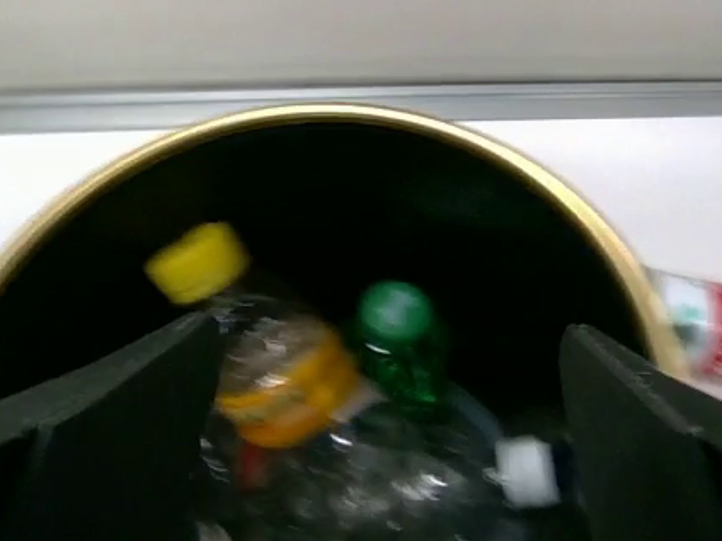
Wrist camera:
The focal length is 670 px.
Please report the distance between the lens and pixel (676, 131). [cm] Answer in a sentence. Along the camera's viewing axis, pixel (676, 131) is 55.0 centimeters out.
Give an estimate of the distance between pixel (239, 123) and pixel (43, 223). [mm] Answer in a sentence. From pixel (239, 123) to pixel (43, 223) it is 75 millimeters.
